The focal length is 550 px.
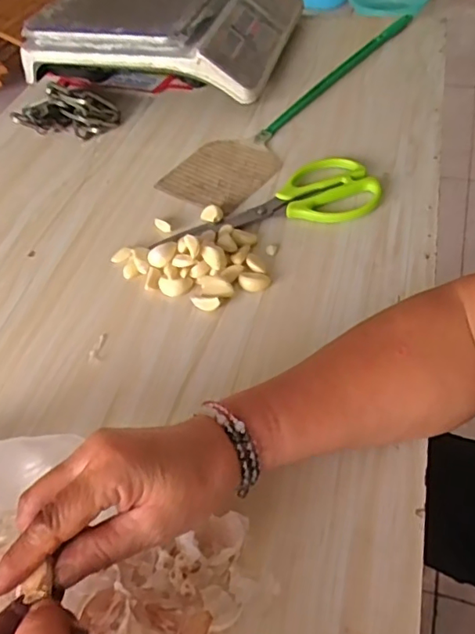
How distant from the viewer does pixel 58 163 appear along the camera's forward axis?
67.6 cm

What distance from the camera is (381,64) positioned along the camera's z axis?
0.73 meters

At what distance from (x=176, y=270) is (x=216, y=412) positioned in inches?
7.76

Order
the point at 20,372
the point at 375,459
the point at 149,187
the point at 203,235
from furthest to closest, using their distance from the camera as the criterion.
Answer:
the point at 149,187 > the point at 203,235 > the point at 20,372 > the point at 375,459

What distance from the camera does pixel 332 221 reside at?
1.803ft

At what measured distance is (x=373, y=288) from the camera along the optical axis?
19.60 inches

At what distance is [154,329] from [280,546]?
0.21m

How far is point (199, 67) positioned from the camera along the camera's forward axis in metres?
0.67

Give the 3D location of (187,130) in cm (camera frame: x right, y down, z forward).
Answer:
(-6.6, -24.5, 71.1)

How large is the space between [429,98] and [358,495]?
0.53m

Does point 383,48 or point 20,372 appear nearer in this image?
point 20,372

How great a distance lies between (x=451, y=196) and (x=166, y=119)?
1.16m

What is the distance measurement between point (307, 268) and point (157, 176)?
9.50 inches

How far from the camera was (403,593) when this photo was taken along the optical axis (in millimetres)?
340

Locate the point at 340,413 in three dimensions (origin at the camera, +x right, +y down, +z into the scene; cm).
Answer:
(6.5, 6.1, 35.1)

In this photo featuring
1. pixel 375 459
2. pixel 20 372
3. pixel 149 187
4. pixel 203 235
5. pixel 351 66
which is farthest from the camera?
pixel 351 66

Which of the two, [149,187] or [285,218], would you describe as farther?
[149,187]

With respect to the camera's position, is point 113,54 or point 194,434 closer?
point 194,434

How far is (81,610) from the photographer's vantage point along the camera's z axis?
34.2 centimetres

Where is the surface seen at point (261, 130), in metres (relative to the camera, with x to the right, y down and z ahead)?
(0.030, -0.233, 0.674)

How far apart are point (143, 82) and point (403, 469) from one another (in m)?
0.65

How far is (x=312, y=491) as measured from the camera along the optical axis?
38.5 cm

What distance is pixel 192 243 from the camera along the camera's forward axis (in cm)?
50.5
